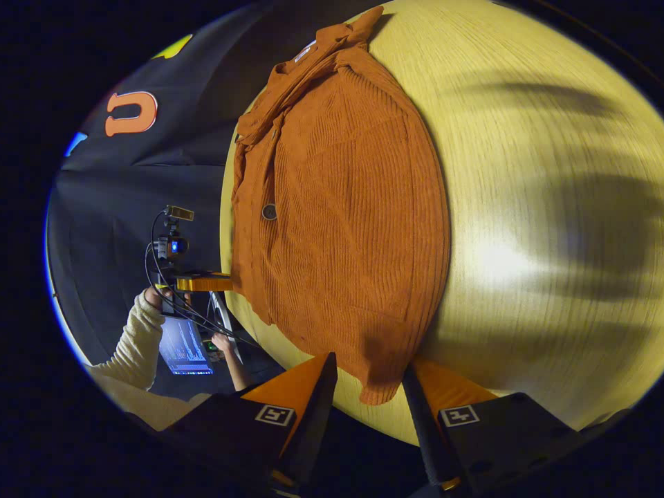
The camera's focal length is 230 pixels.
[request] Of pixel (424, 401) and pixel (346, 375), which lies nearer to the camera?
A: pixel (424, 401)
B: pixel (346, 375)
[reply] A
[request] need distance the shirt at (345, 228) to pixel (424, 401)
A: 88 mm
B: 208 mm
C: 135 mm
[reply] C
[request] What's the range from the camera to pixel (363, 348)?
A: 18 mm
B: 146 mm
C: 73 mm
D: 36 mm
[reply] B
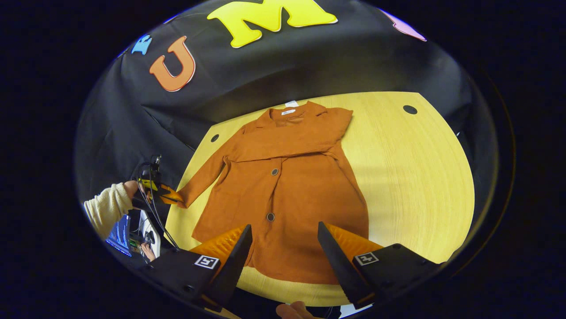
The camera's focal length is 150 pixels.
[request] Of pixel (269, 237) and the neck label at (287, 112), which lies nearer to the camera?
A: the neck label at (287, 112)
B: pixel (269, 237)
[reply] B
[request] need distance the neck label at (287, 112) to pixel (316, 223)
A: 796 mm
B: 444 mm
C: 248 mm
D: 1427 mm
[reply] B
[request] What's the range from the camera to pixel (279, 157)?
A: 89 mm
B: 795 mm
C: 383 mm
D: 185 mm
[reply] C
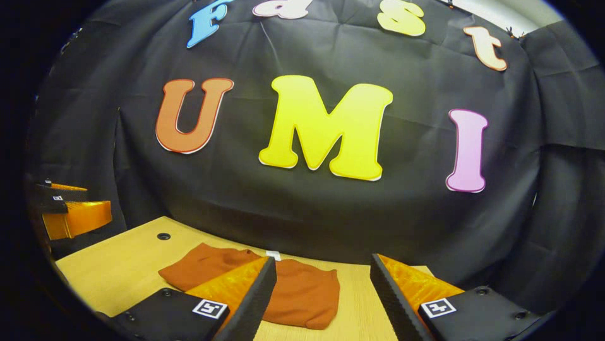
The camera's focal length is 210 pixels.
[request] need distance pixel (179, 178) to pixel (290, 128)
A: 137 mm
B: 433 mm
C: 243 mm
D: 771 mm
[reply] B
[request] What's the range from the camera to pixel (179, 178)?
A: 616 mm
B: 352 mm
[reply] A
